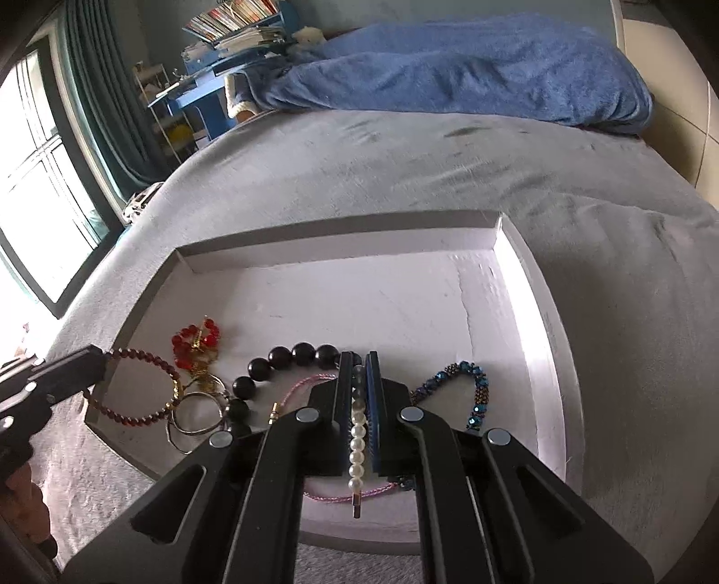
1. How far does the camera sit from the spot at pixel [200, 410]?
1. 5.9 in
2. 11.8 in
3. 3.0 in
1
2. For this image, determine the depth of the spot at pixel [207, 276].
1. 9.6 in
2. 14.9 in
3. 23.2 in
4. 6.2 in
1
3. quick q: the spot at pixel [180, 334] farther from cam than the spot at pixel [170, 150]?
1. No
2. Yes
1
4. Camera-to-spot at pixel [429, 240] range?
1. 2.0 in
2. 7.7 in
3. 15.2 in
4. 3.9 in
2
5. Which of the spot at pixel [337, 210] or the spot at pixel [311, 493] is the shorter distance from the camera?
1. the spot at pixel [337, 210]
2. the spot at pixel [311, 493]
2
